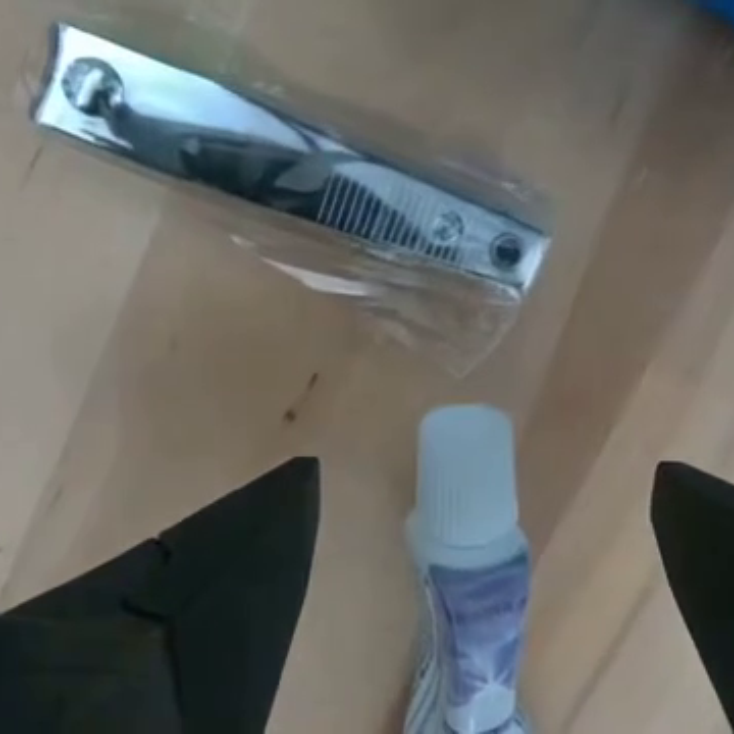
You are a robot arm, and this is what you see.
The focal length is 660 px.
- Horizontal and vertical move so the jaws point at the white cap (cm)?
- Left by 0.6 centimeters and down by 0.0 centimeters.
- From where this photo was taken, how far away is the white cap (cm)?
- 10.5 centimeters.
